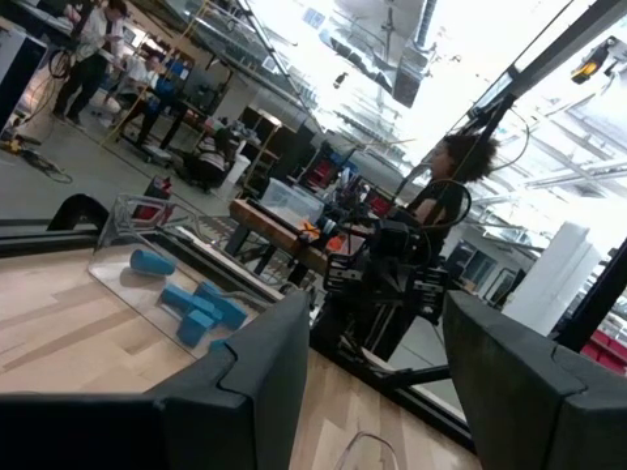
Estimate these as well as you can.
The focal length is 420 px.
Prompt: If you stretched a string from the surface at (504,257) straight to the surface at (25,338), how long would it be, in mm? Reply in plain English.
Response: The surface at (504,257) and the surface at (25,338) sit about 4881 mm from each other.

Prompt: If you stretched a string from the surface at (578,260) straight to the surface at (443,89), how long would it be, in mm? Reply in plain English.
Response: The surface at (578,260) and the surface at (443,89) sit about 2355 mm from each other.

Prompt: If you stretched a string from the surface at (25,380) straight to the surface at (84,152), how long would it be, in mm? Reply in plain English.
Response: The surface at (25,380) and the surface at (84,152) sit about 4690 mm from each other.

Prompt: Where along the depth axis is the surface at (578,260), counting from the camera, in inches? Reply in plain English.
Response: From where the picture was taken, the surface at (578,260) is about 147.2 in away.

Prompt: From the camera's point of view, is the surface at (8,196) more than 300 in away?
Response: nope

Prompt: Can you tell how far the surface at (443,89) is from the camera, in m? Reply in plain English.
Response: The camera sees the surface at (443,89) at a depth of 4.742 m.

